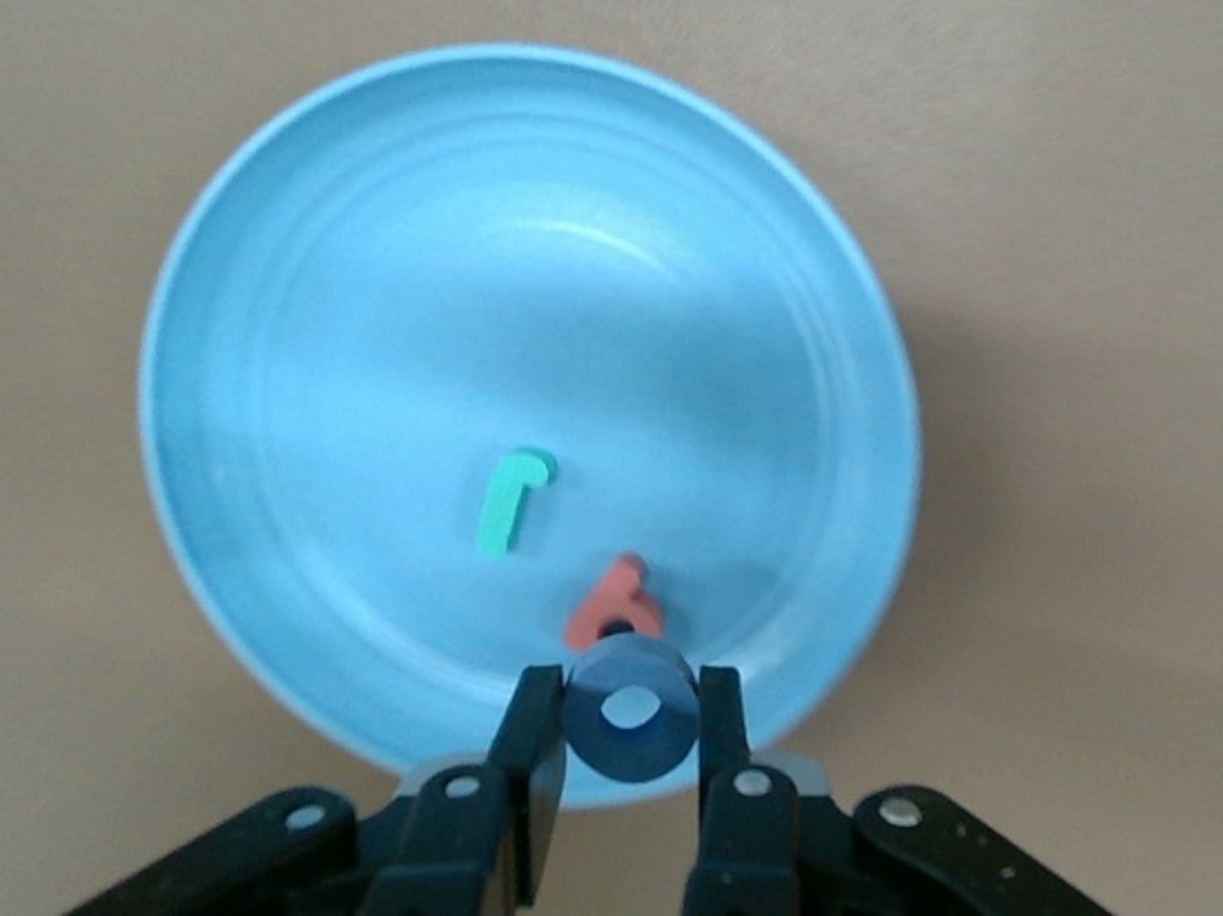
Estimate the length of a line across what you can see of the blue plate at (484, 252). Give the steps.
Actual size ≈ 19.4 cm
Edges: (144, 428), (908, 376)
Size in the image = √((908 − 144)² + (428 − 376)²) = 766 px
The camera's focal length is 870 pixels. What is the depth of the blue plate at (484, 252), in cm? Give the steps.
Depth = focal length × actual size / size in the image = 870 × 19.4 / 766 = 22.0 cm
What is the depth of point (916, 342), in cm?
22.3
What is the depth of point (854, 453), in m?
0.215
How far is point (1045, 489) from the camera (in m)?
0.228
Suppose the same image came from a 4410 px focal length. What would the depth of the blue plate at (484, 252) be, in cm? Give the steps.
Depth = focal length × actual size / size in the image = 4410 × 19.4 / 766 = 111.7 cm
